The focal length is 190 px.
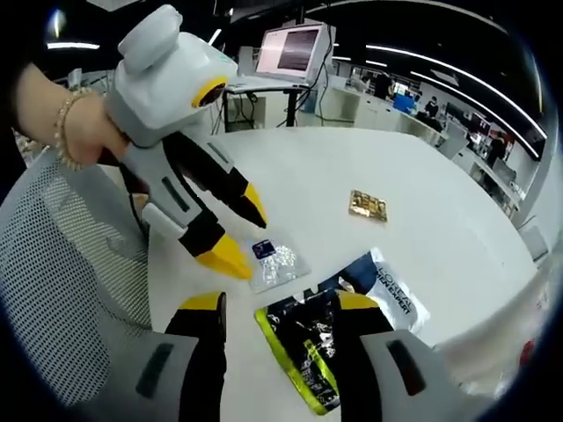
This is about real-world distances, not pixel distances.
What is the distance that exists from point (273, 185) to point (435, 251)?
0.938ft

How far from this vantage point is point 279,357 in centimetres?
12.1

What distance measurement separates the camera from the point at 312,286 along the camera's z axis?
0.573 feet

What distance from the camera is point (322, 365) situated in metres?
0.114

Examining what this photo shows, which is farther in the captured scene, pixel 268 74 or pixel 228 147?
pixel 268 74

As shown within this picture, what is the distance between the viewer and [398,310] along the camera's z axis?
0.146m

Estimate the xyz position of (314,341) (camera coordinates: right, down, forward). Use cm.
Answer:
(3.1, 11.2, 13.1)

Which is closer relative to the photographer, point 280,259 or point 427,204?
point 280,259

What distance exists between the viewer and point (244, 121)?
2.040 m

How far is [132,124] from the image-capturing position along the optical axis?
0.074 metres

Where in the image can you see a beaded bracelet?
(62, 123)

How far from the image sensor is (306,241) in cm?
21.8

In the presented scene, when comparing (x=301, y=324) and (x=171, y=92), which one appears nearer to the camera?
(x=171, y=92)

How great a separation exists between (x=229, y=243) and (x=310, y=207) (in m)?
0.157

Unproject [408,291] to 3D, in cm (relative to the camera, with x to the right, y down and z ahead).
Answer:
(15.2, 9.3, 16.5)

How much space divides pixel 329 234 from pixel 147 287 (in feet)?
0.746

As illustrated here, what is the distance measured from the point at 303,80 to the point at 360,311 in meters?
0.626

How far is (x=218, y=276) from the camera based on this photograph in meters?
0.176
